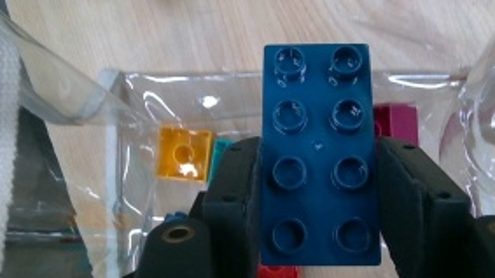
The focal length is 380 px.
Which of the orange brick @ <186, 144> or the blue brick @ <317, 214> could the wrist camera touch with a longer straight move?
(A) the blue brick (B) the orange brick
B
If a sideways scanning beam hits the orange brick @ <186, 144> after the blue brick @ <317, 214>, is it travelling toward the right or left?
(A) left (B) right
A
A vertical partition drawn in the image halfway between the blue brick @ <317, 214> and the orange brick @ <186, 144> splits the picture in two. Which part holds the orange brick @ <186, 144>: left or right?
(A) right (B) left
B
